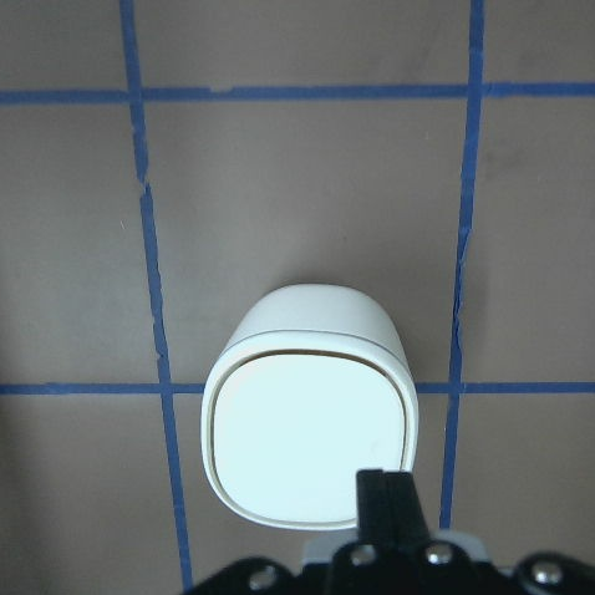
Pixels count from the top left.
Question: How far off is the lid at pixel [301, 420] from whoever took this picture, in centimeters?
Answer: 34.2 centimeters

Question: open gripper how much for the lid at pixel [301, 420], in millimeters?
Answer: 118 millimeters

